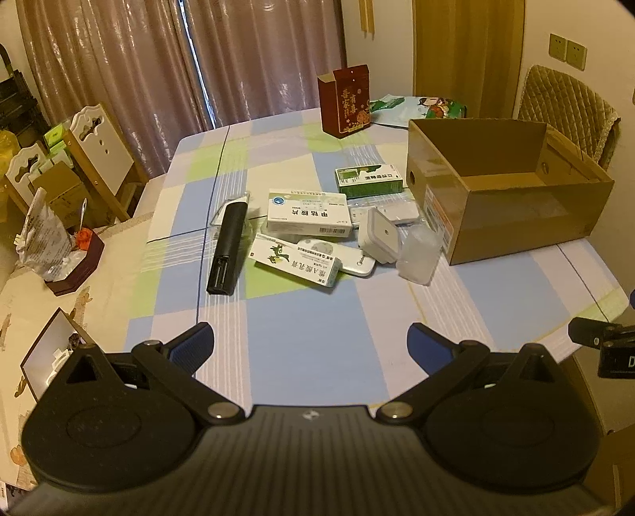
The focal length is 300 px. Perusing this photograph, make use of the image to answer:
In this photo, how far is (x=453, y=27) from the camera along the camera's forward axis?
2.160 feet

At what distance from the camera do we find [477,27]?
653 millimetres

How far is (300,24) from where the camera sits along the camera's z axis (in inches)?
48.04

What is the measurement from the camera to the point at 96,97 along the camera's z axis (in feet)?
3.930

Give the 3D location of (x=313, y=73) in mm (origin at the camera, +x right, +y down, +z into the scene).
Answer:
(13, -1011, 1450)

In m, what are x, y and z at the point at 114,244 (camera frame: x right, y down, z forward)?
(-0.734, -0.034, 0.929)

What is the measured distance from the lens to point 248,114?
5.138 ft

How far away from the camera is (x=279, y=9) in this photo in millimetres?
1144

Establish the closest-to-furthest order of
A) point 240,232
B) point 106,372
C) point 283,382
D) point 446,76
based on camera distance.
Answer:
1. point 106,372
2. point 283,382
3. point 240,232
4. point 446,76

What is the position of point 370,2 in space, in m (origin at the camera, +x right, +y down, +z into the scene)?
(0.235, -0.990, 0.837)

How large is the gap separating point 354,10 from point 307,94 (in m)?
0.613

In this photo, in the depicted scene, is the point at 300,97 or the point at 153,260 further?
the point at 300,97

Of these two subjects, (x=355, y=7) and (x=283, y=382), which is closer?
(x=283, y=382)

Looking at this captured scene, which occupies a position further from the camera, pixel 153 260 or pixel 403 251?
pixel 153 260

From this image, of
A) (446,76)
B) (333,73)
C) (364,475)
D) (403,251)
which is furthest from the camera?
(446,76)

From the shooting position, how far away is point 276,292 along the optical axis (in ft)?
1.281

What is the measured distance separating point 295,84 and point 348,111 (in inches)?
42.73

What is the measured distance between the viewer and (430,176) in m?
0.400

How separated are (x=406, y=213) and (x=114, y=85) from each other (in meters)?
1.703

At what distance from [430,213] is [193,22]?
152.2 cm

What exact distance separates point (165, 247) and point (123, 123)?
1.438m

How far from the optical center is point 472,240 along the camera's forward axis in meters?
0.349

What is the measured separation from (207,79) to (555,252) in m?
1.684
